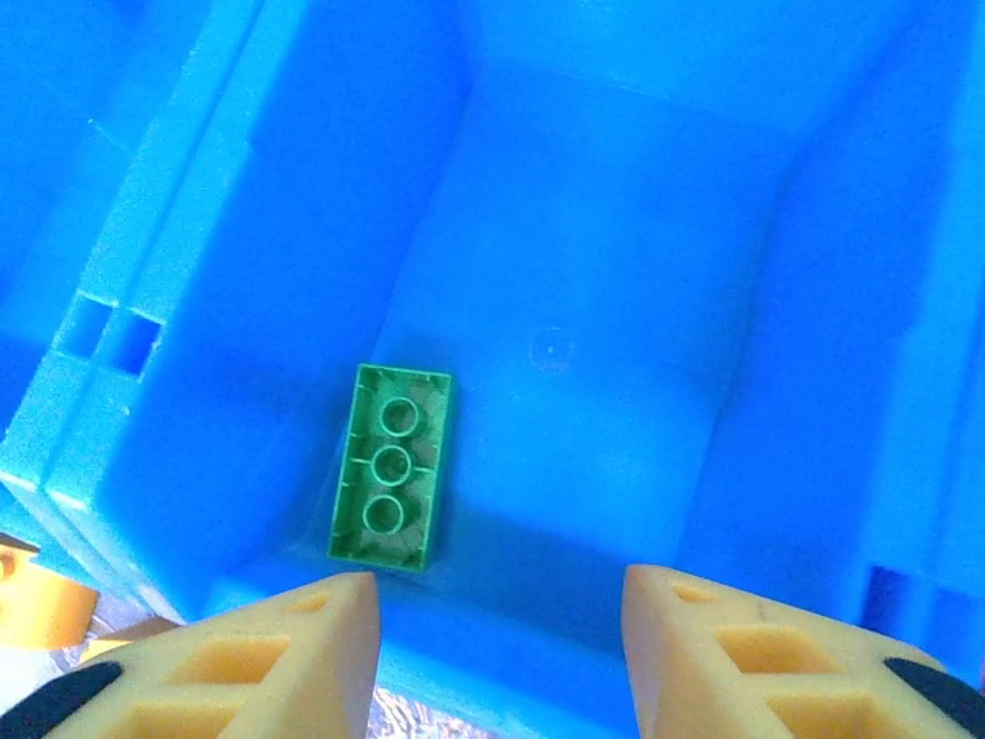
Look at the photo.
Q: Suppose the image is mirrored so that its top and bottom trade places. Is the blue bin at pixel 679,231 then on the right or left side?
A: right
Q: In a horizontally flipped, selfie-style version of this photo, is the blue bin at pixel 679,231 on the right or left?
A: left
